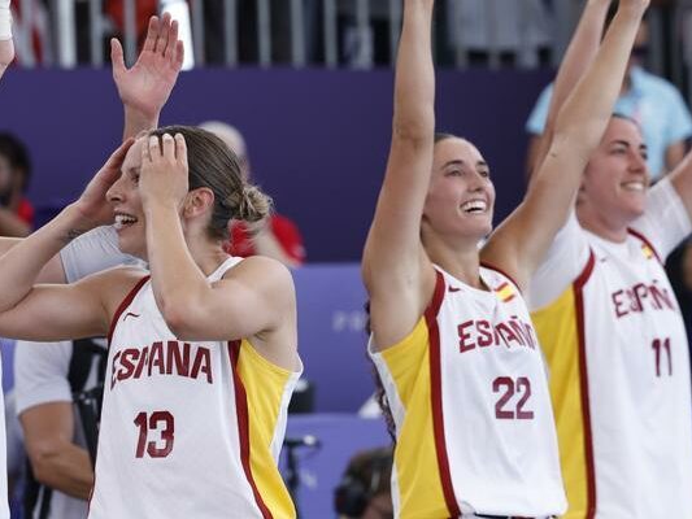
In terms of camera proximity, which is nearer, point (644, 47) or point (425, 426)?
point (425, 426)

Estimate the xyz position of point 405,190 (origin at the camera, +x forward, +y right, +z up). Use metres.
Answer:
(11.02, 0.15, 0.18)

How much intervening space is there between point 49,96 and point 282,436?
10.8m

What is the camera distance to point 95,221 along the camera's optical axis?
1032cm

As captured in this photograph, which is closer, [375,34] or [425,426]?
[425,426]

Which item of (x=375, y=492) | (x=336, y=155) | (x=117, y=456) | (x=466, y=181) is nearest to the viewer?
(x=117, y=456)

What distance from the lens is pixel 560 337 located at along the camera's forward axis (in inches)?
502

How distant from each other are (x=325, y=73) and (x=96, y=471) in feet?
38.5

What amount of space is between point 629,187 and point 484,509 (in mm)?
2485

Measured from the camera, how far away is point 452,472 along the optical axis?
11072mm

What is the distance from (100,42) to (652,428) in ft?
30.7

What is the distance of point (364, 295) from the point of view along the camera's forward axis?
18.1 meters

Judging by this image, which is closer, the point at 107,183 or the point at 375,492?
the point at 107,183

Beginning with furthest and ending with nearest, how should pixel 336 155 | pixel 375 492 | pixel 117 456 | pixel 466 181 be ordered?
pixel 336 155 → pixel 375 492 → pixel 466 181 → pixel 117 456

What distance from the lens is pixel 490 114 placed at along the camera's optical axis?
866 inches

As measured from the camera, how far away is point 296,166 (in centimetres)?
2170

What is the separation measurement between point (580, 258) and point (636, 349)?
34 centimetres

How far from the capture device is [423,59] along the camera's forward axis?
10.9 m

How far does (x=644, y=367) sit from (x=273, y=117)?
902 cm

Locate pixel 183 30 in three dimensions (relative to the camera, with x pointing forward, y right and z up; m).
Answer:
(21.46, -0.81, 1.14)

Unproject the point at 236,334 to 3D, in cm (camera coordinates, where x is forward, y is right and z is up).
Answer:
(964, -24, -17)

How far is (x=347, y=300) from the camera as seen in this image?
1813 centimetres

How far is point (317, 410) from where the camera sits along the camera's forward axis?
18.0 metres
